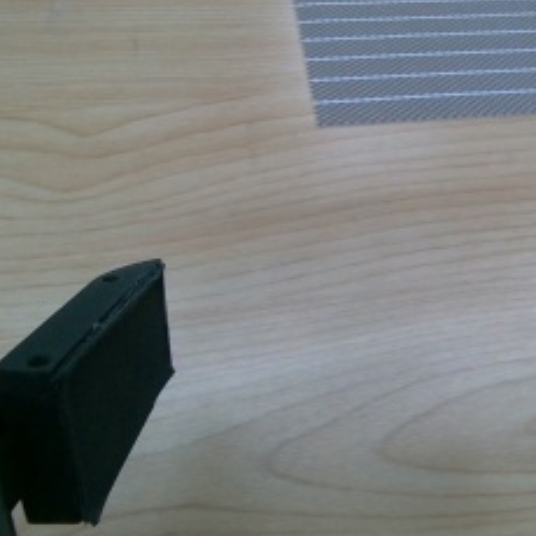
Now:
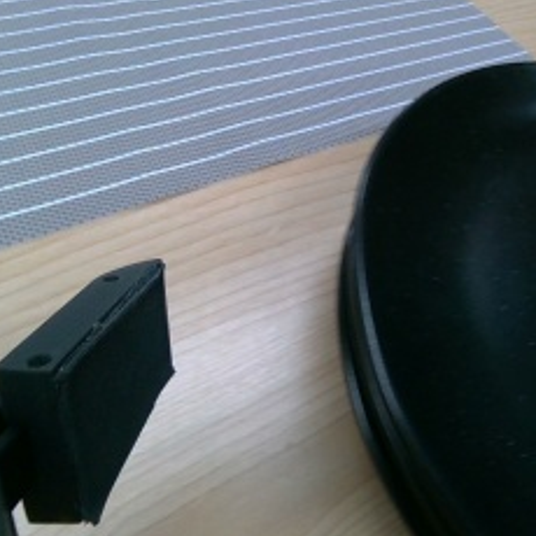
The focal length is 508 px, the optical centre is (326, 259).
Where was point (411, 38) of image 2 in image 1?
out of view
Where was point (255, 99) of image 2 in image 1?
out of view
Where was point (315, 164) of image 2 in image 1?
out of view
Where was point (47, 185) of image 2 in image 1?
out of view
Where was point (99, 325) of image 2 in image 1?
on the gripper
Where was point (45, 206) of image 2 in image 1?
out of view
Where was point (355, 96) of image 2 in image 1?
out of view
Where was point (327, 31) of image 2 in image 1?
out of view
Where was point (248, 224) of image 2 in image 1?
out of view
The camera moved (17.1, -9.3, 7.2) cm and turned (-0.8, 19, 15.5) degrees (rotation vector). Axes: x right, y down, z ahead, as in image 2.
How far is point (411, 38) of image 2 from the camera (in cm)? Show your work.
Match in image 1: out of view, so can't triangulate
Depth by eye ≈ 28.2 cm
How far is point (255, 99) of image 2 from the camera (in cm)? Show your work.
Match in image 1: out of view, so can't triangulate
Depth by eye ≈ 23.1 cm
